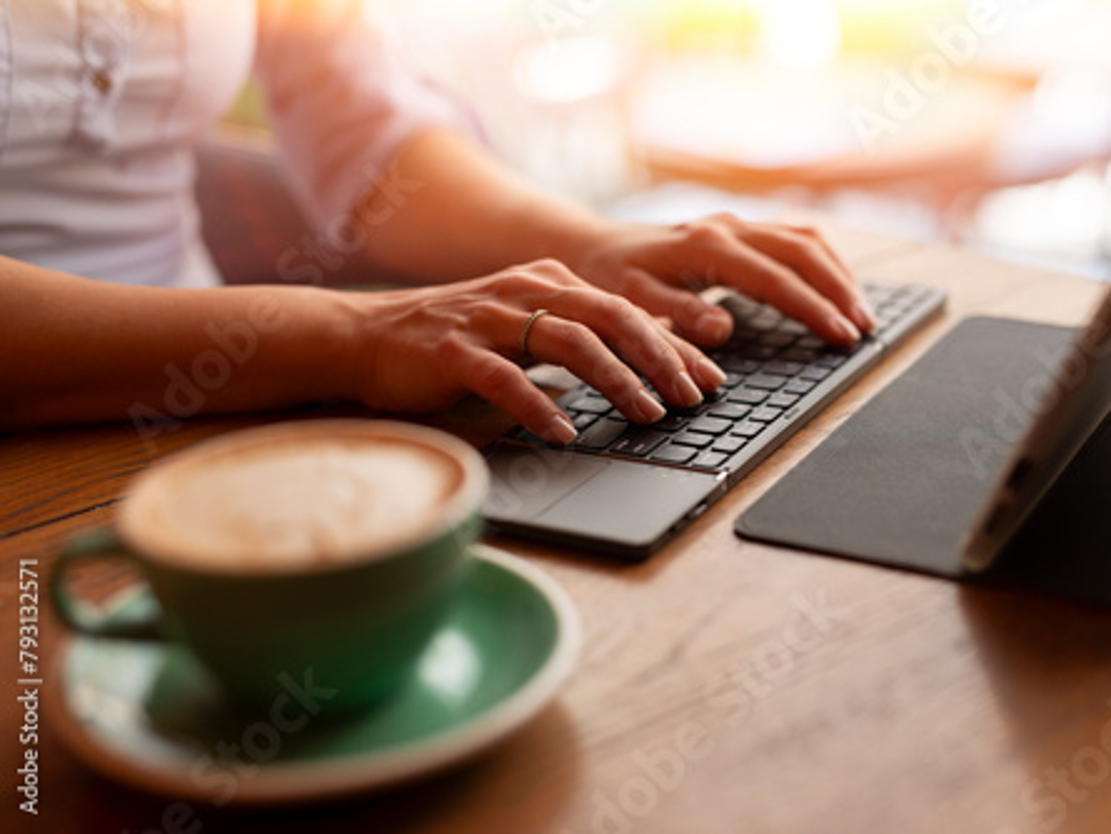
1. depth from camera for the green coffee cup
20.2 inches.
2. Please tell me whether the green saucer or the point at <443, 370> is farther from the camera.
The point at <443, 370>.
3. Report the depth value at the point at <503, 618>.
22.9 inches.
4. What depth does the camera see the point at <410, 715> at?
21.6 inches.
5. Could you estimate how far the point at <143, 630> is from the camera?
21.6 inches.
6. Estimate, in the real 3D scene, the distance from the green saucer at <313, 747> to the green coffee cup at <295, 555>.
2.5 inches.
